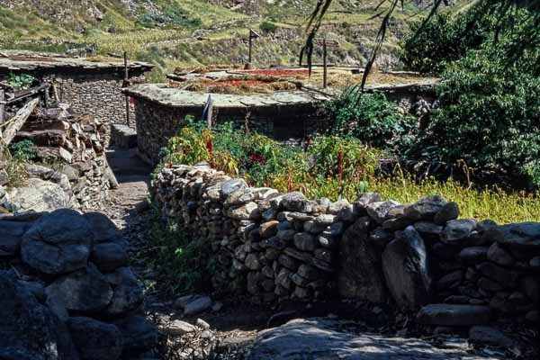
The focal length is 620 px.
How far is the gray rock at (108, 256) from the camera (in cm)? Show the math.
Edges: (91, 256), (128, 256)
True span ≈ 25.1 cm
Apparent span = 128 - 91 = 37 px
Distance = focal length × true span / apparent span = 620 × 25.1 / 37 = 420.6 cm
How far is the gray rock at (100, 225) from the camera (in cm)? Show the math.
Edges: (84, 213), (120, 237)
True span ≈ 31.4 cm
Apparent span = √((120 - 84)² + (237 - 213)²) = 43 px
Distance = focal length × true span / apparent span = 620 × 31.4 / 43 = 452.7 cm
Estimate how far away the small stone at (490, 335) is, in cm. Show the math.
Edges: (468, 332), (512, 341)
True span ≈ 34.3 cm
Apparent span = √((512 - 468)² + (341 - 332)²) = 45 px
Distance = focal length × true span / apparent span = 620 × 34.3 / 45 = 472.6 cm
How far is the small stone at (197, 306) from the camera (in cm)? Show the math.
Edges: (183, 312), (211, 299)
True span ≈ 33.9 cm
Apparent span = √((211 - 183)² + (312 - 299)²) = 31 px
Distance = focal length × true span / apparent span = 620 × 33.9 / 31 = 678.0 cm
